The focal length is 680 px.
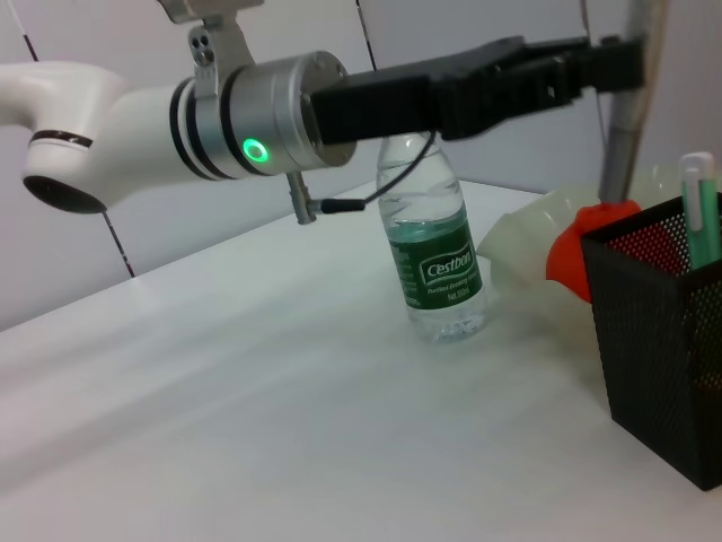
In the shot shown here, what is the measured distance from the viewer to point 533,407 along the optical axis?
40.5 centimetres

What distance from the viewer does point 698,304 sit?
27.8cm

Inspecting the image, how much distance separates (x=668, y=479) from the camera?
32.5 cm

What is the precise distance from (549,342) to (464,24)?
418mm

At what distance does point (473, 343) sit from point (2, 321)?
63.0cm

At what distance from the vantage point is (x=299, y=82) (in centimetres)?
33.8

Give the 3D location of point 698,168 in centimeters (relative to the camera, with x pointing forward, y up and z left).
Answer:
(33.1, 5.0, -15.9)

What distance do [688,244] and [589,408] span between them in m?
0.106

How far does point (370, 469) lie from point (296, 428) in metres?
0.079

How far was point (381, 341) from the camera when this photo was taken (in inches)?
21.03

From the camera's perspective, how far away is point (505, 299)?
0.541 m

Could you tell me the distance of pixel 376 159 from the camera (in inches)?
39.30

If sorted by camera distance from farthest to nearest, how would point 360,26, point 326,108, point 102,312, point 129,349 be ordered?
point 360,26, point 102,312, point 129,349, point 326,108

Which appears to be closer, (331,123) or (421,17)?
(331,123)

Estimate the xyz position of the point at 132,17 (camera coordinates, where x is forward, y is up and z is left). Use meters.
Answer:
(0.815, 0.301, 0.279)

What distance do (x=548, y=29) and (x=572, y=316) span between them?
325 mm

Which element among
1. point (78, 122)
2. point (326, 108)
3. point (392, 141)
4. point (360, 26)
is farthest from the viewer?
point (360, 26)

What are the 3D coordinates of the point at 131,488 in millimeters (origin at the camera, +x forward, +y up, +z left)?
(443, -139, 152)

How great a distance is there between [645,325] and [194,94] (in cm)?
25.3

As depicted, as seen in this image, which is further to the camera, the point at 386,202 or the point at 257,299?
the point at 257,299

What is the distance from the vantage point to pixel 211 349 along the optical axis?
0.609m

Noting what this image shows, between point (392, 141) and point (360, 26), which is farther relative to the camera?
point (360, 26)

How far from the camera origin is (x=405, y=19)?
2.746 feet
